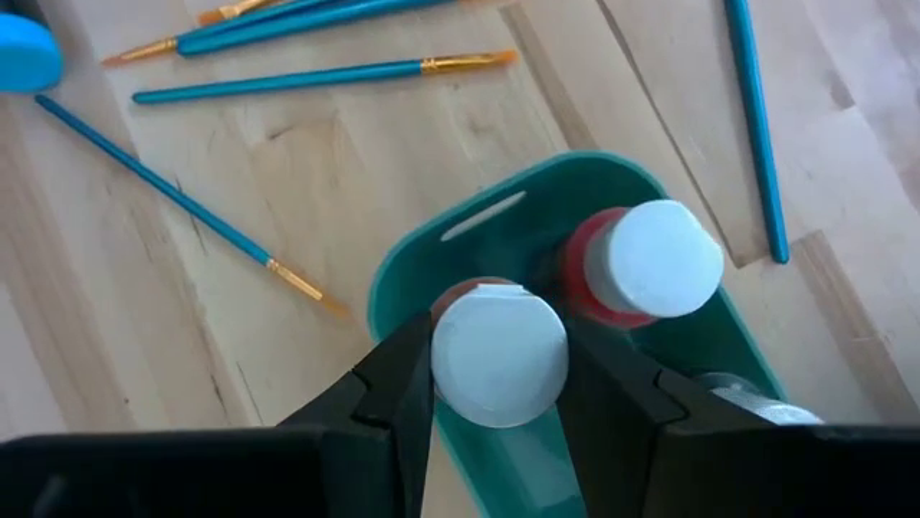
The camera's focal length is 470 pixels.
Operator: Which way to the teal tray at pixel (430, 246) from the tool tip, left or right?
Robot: Left, that's it.
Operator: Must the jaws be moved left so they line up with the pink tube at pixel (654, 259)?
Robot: No
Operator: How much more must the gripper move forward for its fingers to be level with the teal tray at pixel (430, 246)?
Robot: Approximately 5.5cm.
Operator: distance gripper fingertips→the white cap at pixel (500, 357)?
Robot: The fingertips are 1.8cm from the white cap at pixel (500, 357).
